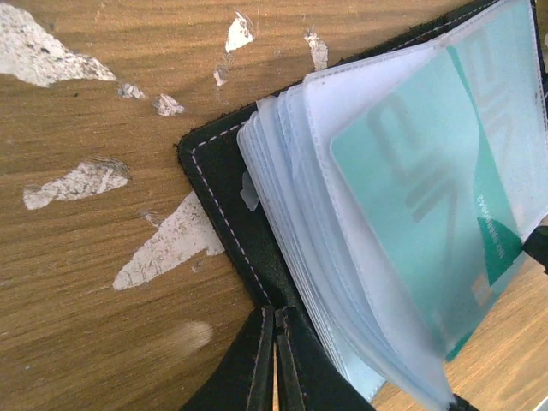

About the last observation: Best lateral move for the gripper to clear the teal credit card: left.
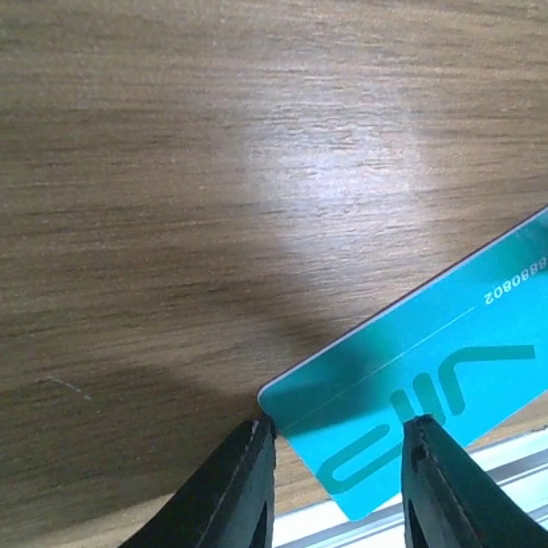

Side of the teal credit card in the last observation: right.
